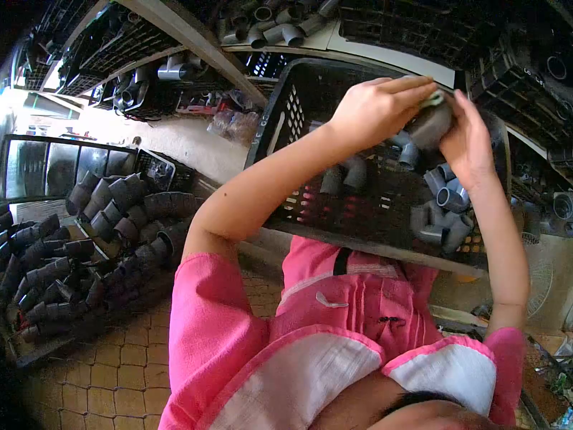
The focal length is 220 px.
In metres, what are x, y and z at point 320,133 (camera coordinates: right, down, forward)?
(0.040, -0.101, 0.258)

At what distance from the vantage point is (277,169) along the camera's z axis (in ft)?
0.861

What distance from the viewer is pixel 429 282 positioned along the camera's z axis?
41.8 centimetres

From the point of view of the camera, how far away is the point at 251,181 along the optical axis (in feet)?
0.861

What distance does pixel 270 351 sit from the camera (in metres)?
0.152

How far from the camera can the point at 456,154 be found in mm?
224

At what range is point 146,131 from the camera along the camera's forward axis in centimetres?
146.0

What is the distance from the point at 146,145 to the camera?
1491mm

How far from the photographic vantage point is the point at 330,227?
1.516 feet

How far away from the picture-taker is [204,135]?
127.9 centimetres
